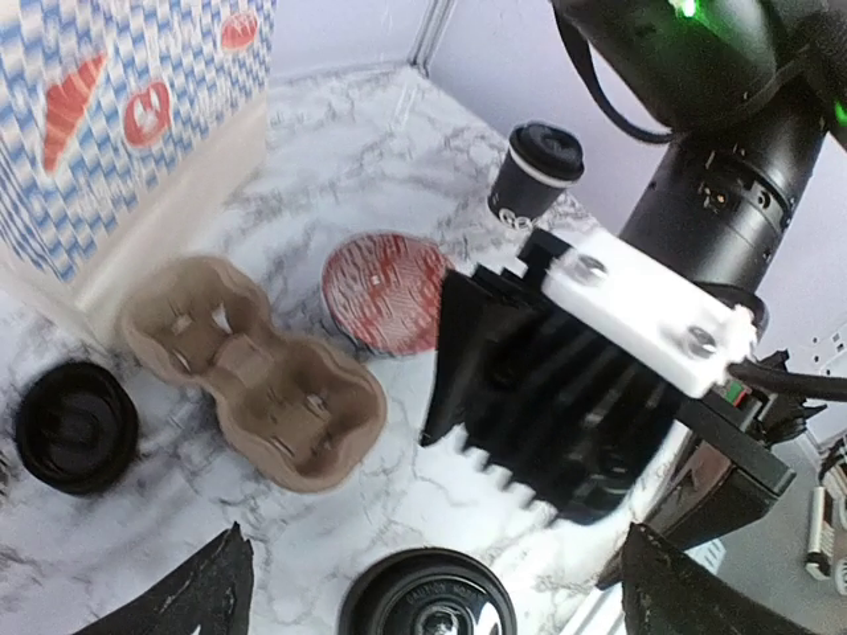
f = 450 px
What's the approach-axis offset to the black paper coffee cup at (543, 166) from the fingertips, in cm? ~39.6 centimetres
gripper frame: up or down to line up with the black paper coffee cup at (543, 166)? up
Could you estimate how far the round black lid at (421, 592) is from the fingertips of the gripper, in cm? ~10.5 centimetres
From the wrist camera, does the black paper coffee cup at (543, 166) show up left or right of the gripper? right
